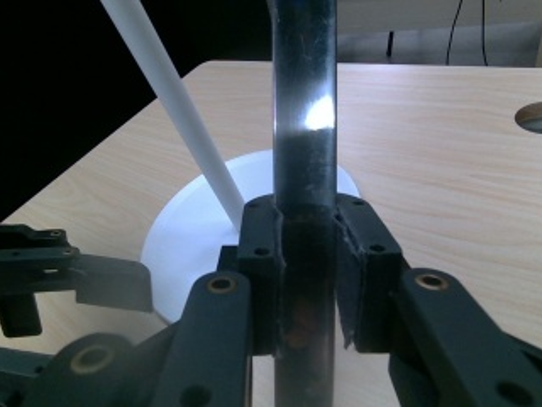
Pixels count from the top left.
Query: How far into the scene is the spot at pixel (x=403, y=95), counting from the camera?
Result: 415 millimeters
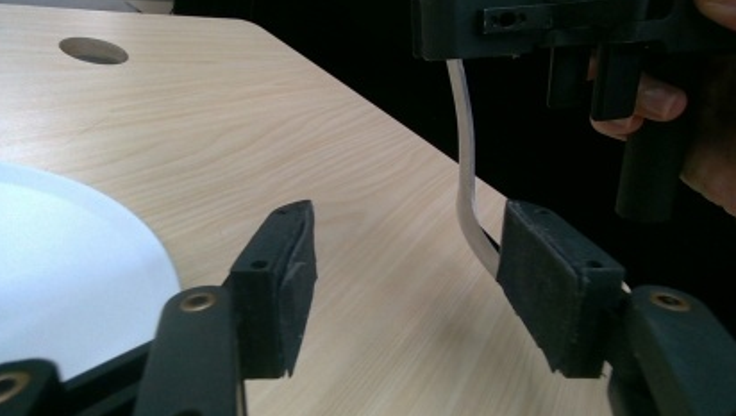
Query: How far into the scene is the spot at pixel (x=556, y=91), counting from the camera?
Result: 179 millimeters
